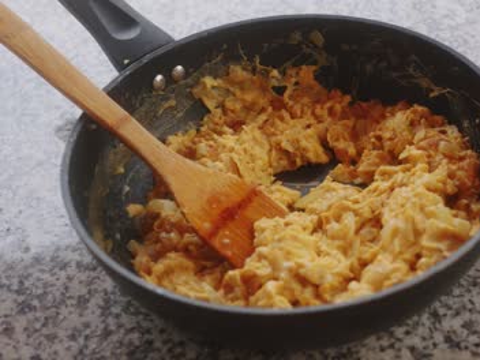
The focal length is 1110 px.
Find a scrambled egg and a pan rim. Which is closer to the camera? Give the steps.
Scrambled egg: pixel (340, 216), depth ≈ 66.9 cm
Pan rim: pixel (314, 308), depth ≈ 54.4 cm
Compare the depths: 54.4 < 66.9
Closer to the camera: pan rim
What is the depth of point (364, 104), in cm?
75.9
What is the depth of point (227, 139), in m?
0.734
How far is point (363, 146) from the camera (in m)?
0.731
